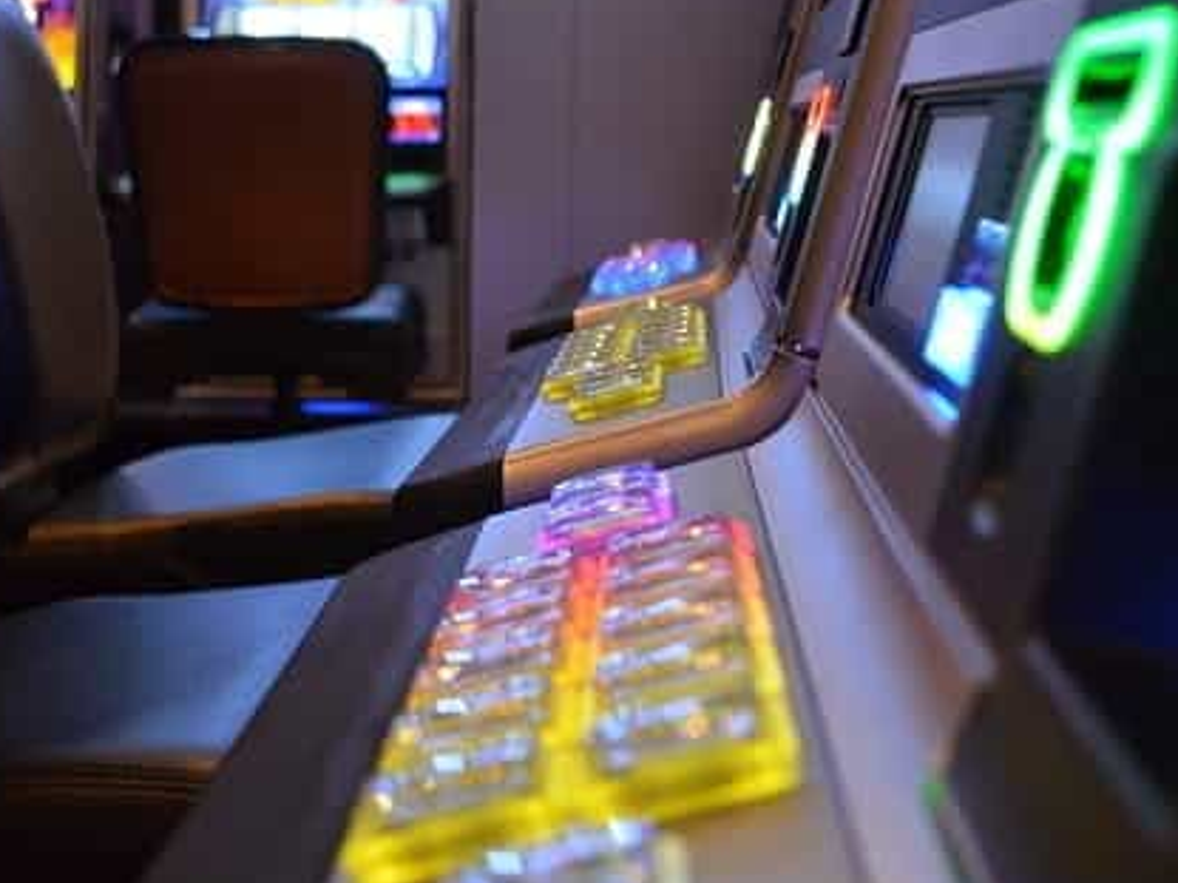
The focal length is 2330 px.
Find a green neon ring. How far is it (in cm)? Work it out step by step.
Position in the image: (1108, 168)
Endpoints: (1031, 347), (1151, 7)
Apparent size = √((1151 - 1031)² + (347 - 7)²) = 361 px
True size ≈ 13.1 cm
Depth = focal length · true size / apparent size = 2330 · 13.1 / 361 = 84.6 cm
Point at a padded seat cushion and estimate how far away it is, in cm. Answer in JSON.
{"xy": [72, 697], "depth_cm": 145.6}
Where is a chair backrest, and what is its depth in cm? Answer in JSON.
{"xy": [18, 222], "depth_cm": 180.3}
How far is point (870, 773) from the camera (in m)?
0.860
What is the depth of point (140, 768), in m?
1.340
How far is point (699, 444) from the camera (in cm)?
136.8
